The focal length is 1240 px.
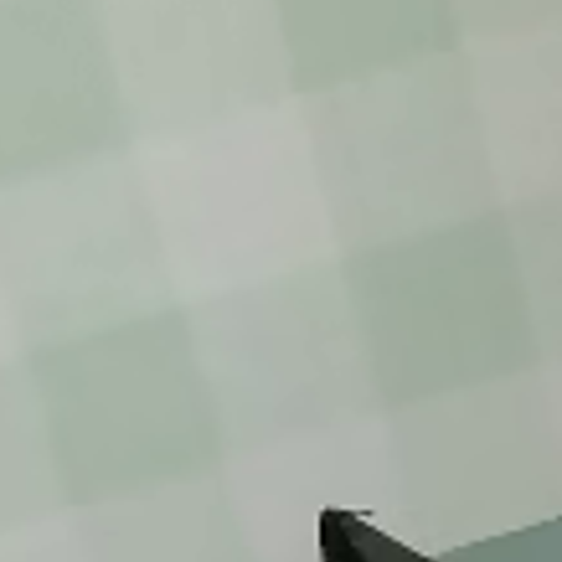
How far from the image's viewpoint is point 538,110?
0.976 ft

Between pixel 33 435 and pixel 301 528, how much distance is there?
0.069 meters

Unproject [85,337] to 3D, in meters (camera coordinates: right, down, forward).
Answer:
(-0.046, 0.013, 0.288)

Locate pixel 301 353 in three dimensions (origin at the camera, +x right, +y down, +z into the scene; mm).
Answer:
(5, 17, 296)

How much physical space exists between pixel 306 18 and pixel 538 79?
5.6 centimetres

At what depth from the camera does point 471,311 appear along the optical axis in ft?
0.989

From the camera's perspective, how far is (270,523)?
0.300 meters

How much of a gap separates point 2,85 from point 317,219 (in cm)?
7.8

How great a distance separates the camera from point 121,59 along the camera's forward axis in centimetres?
28.1

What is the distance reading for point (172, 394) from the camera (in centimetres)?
29.3

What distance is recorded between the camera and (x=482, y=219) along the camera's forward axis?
299 mm

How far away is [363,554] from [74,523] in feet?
0.655

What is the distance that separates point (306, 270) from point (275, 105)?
0.039 metres

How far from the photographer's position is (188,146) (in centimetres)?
28.6

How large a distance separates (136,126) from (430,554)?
0.415ft

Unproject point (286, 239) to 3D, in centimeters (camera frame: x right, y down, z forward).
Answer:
(0.1, -1.0, 29.2)

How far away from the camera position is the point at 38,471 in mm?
290

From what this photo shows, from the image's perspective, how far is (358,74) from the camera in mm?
290
